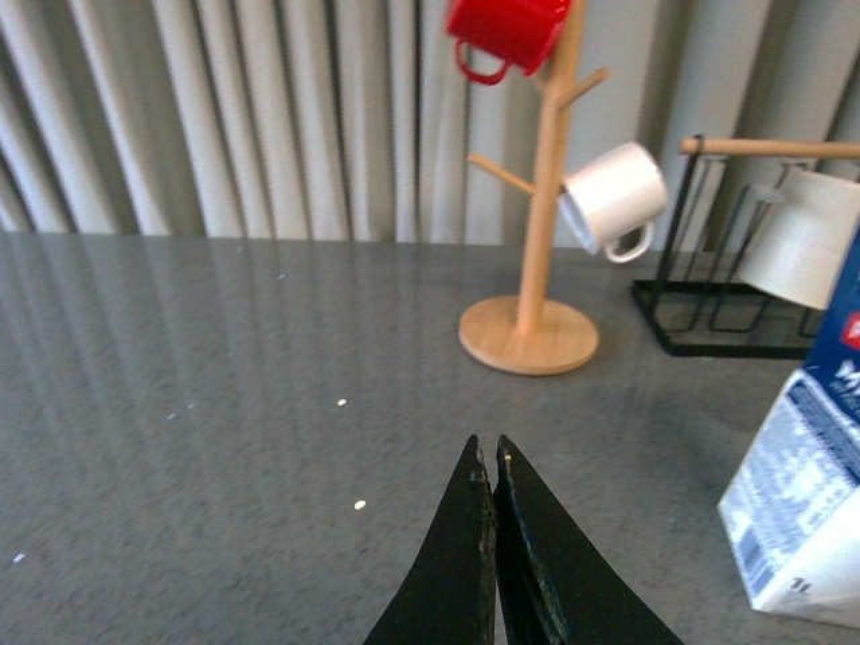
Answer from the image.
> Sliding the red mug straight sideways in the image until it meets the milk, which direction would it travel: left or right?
Right.
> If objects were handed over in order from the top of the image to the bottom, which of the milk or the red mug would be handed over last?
The milk.
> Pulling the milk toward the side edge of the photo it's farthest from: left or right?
Left.
